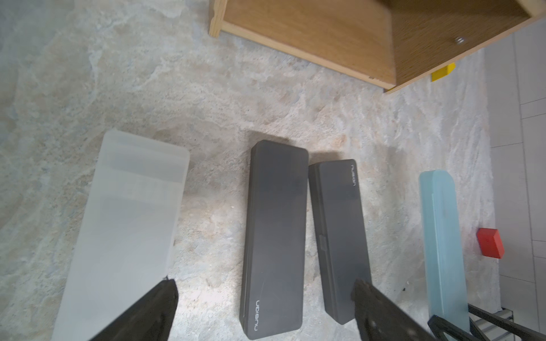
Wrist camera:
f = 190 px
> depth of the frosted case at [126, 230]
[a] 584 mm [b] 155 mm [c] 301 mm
[b] 155 mm
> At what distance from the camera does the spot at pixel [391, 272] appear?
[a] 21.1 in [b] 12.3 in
[b] 12.3 in
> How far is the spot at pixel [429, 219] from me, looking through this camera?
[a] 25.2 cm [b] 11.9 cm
[a] 25.2 cm
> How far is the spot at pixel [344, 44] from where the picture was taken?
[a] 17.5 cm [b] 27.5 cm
[b] 27.5 cm
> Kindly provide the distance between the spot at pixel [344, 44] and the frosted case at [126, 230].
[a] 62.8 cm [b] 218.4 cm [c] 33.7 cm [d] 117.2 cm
[c] 33.7 cm
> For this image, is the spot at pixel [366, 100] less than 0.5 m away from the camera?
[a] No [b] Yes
[b] Yes
